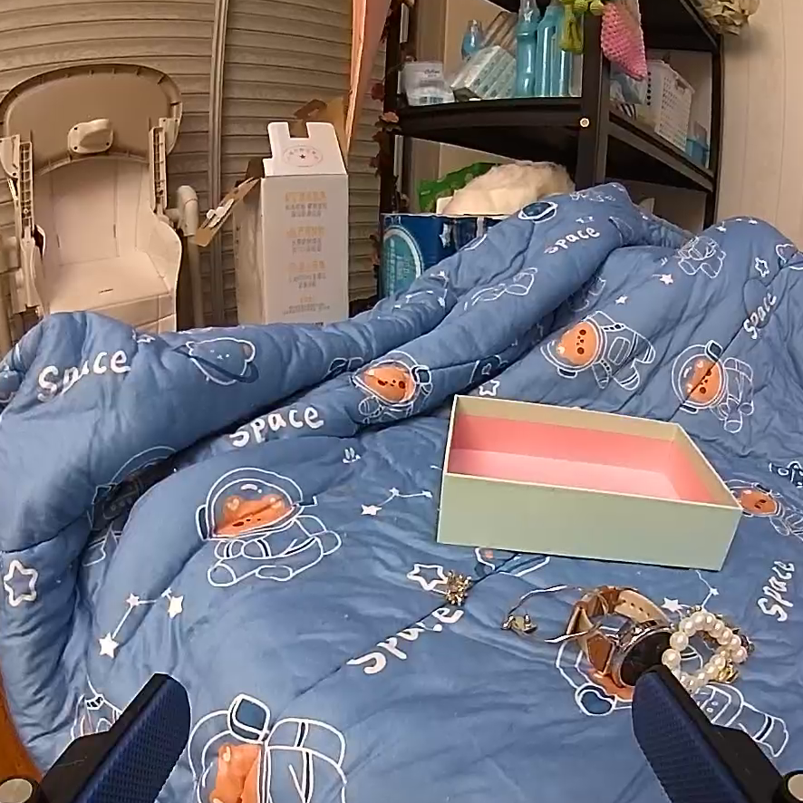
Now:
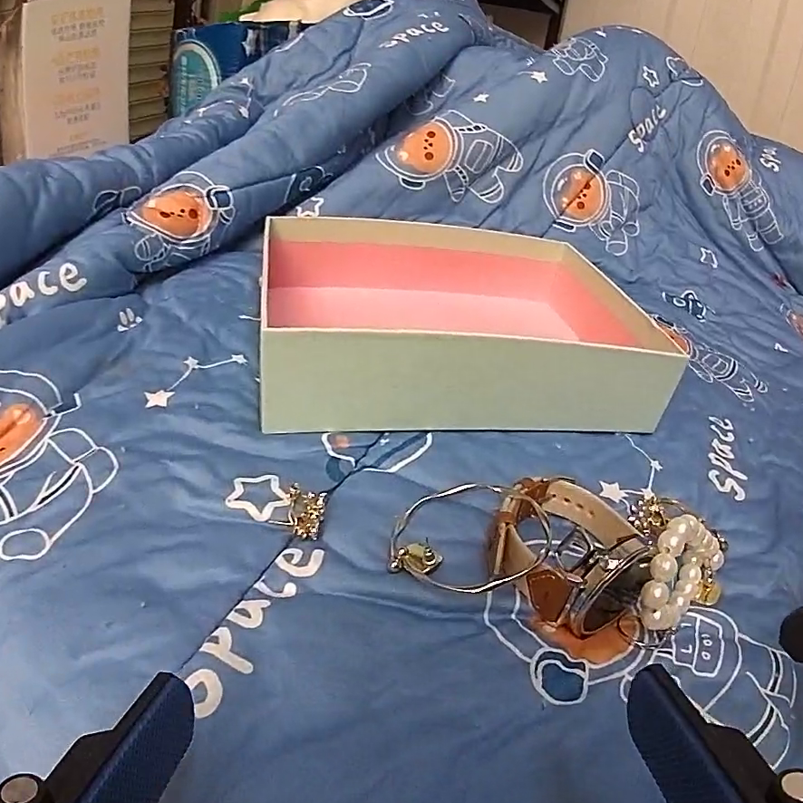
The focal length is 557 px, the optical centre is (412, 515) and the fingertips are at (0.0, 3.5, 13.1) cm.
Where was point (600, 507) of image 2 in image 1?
[653, 610]
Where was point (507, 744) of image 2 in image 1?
[548, 726]
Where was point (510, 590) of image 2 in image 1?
[575, 648]
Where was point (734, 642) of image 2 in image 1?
[738, 707]
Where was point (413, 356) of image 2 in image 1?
[541, 501]
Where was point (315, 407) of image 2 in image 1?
[472, 528]
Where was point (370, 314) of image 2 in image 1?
[521, 472]
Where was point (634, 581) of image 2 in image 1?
[659, 650]
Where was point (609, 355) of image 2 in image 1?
[684, 508]
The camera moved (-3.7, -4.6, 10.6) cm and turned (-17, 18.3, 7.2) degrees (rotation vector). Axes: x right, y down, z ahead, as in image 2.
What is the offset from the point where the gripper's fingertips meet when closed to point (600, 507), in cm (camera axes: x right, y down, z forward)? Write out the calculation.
Match in image 1: (653, 610)
Lens distortion: too large to triangulate
Depth by eye ~ 21.1 cm
Right of the camera ~ 7.4 cm
Down from the camera ~ -0.3 cm
From the fingertips = (right, down, depth) - fingertips = (7.4, -0.3, 21.1) - (0.0, 3.5, 13.1) = (7.4, -3.8, 8.0) cm
Between the fingers? no
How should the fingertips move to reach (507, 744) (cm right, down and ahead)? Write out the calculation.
Match in image 1: (548, 726)
Lens distortion: large, but it has little effect on this depth
With the camera's turn undone = (548, 726) rotated by (17, -18.3, -7.2) degrees = (377, 541)
Parallax in y = 541 - 744 = -203 px
Pixels from centre = 541 - 515 = 26 px
Depth = (focal length * move down - pixels from centre * move ahead) / parallax = (557 * (-4.6) - 26 * 10.6) / (-203) = (-2562.2 - 275.6) / (-203) = -2837.8 / (-203) = 14.0 cm
Right of the camera ~ 2.6 cm
Down from the camera ~ 6.2 cm
From the fingertips = (right, down, depth) - fingertips = (2.6, 6.2, 14.0) - (0.0, 3.5, 13.1) = (2.6, 2.7, 0.9) cm
Between the fingers? no
